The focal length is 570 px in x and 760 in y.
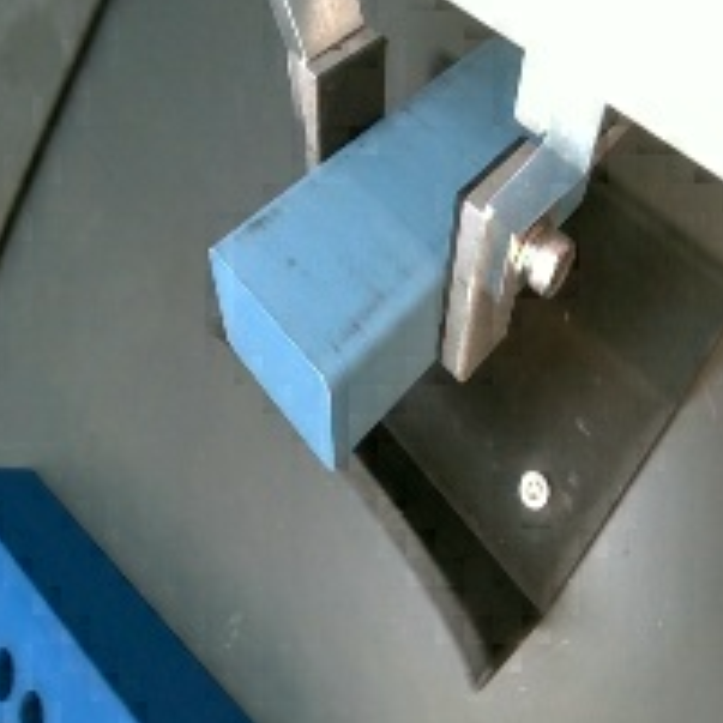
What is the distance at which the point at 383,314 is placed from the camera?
126 millimetres

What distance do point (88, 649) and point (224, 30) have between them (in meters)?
0.25

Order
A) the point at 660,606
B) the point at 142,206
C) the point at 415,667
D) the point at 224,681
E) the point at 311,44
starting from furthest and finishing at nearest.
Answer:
the point at 142,206, the point at 224,681, the point at 415,667, the point at 660,606, the point at 311,44

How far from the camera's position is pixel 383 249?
13.5 cm

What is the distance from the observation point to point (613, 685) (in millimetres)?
189

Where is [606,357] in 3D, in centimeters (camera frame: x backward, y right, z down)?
(-19.7, 8.6, -0.1)

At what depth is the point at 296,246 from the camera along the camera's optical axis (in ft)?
0.44

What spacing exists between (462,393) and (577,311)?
48mm

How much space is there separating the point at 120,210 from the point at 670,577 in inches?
12.44

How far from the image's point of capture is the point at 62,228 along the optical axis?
1.190 feet

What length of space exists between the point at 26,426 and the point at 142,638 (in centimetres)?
15.8

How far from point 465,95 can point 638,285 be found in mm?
71

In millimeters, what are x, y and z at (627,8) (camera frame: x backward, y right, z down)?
(-66, 31, -31)

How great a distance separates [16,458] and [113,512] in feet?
0.32

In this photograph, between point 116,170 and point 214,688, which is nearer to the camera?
point 214,688

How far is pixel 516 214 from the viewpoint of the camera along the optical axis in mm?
114

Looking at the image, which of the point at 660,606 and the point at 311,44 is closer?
the point at 311,44

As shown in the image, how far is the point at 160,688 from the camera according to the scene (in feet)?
0.80

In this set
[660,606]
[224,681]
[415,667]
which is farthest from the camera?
[224,681]

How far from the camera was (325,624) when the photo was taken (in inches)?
9.58

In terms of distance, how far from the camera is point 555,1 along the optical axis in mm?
73

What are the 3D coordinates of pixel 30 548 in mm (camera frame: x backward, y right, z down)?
(-283, -168, 71)

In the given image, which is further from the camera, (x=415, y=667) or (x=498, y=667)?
(x=415, y=667)
